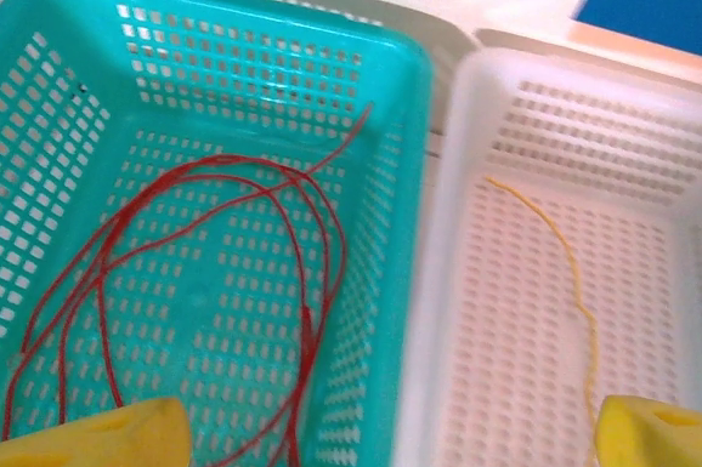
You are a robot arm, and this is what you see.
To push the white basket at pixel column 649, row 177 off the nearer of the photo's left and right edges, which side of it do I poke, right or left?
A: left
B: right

A

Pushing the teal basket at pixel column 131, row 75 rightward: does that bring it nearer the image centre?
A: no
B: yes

B

